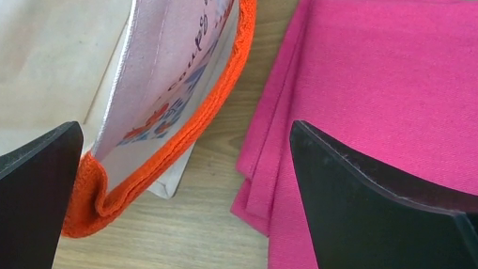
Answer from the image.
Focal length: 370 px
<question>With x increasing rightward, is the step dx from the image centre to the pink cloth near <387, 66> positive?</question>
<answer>Yes.</answer>
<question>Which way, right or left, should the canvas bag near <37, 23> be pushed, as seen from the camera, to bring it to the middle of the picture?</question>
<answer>Right.</answer>
